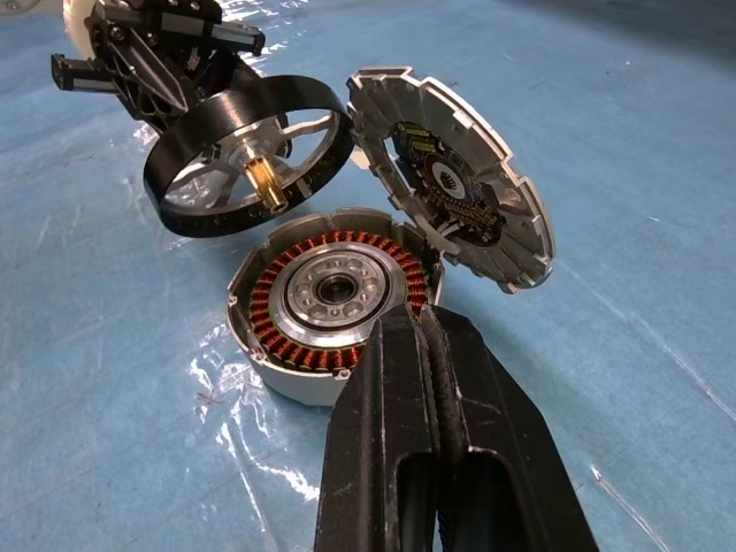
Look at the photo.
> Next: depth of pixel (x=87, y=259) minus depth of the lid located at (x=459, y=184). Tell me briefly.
0.110 meters behind.
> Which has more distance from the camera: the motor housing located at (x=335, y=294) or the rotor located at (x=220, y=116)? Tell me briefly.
The more distant is the motor housing.
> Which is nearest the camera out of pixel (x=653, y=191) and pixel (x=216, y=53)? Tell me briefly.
It looks like pixel (x=216, y=53) is nearer.
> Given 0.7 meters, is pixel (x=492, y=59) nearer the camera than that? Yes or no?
Yes.
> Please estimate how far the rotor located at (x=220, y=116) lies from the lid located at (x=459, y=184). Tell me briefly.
About 0.084 meters apart.
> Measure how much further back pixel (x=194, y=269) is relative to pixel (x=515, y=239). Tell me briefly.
Pixel (x=194, y=269) is farther by 0.103 meters.
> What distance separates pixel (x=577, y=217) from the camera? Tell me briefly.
It's roughly 0.253 meters from the lens.
